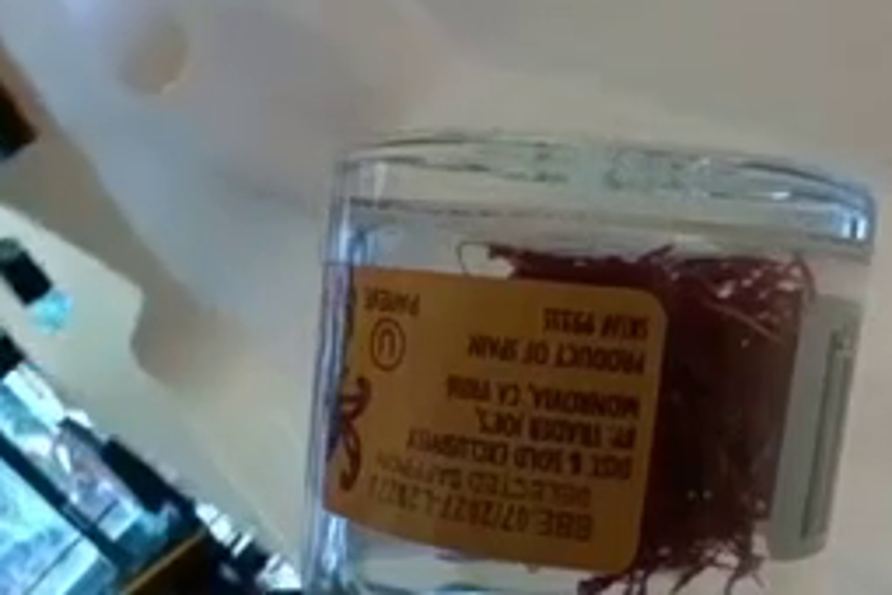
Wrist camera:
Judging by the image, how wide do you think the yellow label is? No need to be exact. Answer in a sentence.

Edge to edge, the yellow label spans 21 mm.

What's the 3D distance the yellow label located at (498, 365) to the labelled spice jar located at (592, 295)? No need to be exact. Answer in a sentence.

In the real scene, the yellow label located at (498, 365) and the labelled spice jar located at (592, 295) are separated by 7 mm, point to point.

